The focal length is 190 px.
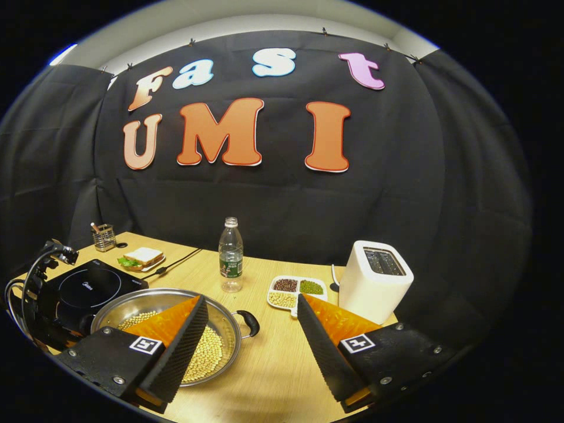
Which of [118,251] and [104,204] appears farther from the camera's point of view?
[104,204]

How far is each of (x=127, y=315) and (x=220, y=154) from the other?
2.084 feet

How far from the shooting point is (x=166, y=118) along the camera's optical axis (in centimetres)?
61.1

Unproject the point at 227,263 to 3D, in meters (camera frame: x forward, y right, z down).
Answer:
(0.413, -0.125, 0.138)

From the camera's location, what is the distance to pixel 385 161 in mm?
602

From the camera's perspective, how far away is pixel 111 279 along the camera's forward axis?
28.3cm

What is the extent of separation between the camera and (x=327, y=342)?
0.244 feet

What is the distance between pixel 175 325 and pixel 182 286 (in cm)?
42.8

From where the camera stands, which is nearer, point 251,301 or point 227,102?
point 251,301

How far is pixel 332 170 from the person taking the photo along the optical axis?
2.065 feet

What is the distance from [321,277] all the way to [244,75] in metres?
0.889

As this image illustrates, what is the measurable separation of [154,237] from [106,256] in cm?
31.7

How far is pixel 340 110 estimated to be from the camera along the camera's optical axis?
0.573 meters

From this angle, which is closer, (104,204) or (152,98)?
(152,98)

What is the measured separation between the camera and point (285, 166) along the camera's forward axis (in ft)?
2.098

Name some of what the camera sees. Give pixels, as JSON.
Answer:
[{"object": "wooden desk", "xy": [274, 364]}]

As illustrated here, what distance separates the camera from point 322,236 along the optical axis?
2.268 ft

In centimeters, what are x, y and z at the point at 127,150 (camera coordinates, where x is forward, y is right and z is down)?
(65.5, -74.2, -36.1)
